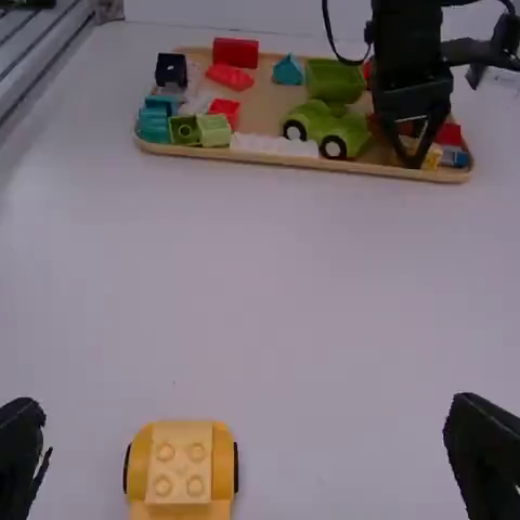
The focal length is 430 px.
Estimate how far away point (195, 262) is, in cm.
35.5
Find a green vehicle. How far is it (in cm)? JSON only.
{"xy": [323, 119], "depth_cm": 47.2}
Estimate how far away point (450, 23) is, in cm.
69.8
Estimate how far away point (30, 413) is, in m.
0.090
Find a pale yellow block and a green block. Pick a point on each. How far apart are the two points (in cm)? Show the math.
Pale yellow block: pixel (181, 444), depth ≈ 21.8 cm
Green block: pixel (215, 129), depth ≈ 45.0 cm
Offset across the image ≈ 23.6 cm
Depth offset = 45.0 − 21.8 = 23.2 cm
Total distance = √(offset across the image² + depth offset²) = √(23.6² + 23.2²) = 33.1 cm
